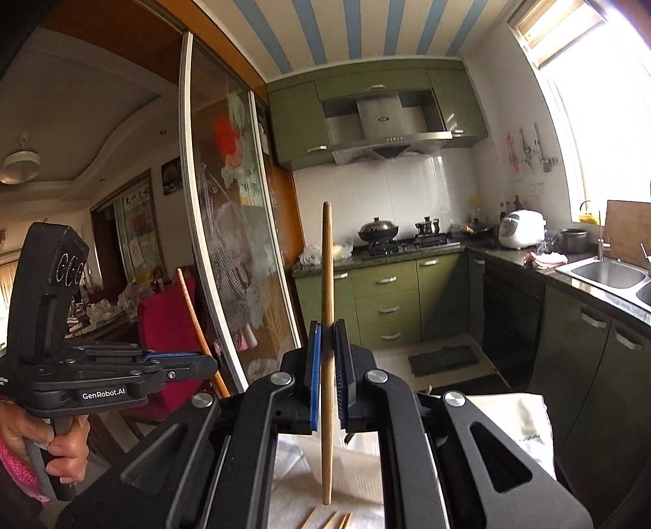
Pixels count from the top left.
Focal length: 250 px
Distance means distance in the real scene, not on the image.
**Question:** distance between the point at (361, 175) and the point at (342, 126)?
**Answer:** 0.50 m

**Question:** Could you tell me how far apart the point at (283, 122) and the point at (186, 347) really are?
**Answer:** Straight line: 1.73 m.

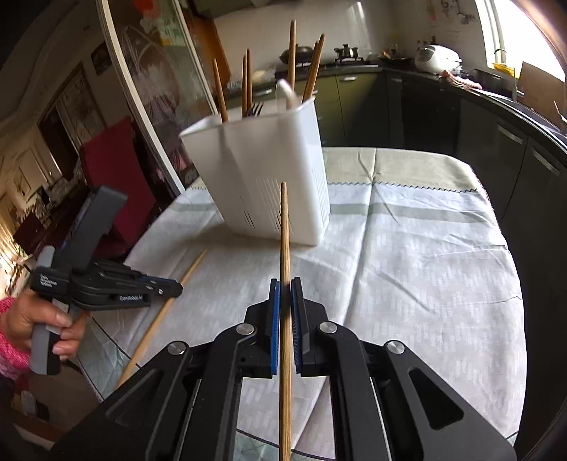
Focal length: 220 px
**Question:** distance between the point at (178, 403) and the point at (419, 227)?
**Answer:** 0.28 m

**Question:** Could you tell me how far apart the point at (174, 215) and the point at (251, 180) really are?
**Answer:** Straight line: 0.26 m.

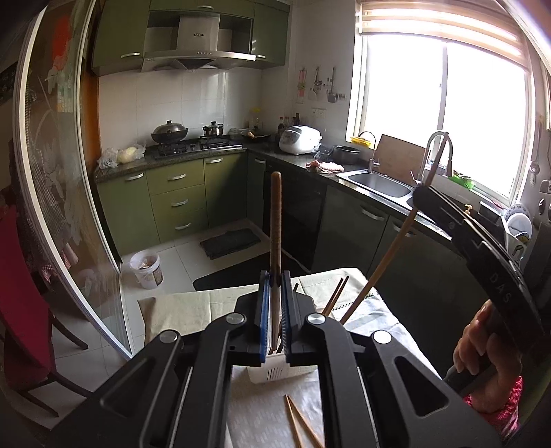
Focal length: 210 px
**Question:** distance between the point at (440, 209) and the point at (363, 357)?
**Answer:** 0.11 m

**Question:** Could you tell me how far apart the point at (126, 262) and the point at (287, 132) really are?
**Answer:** Straight line: 1.74 m.

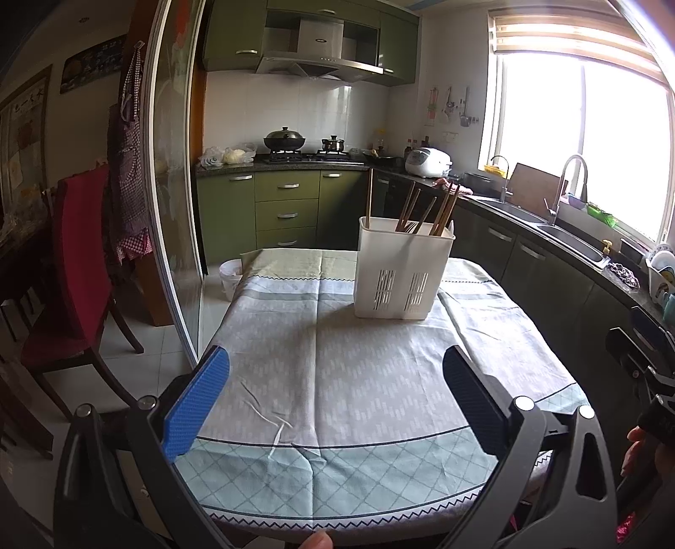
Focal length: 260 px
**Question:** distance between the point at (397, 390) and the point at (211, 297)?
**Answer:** 1.59 m

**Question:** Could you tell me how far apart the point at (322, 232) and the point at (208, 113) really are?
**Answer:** Straight line: 1.43 m.

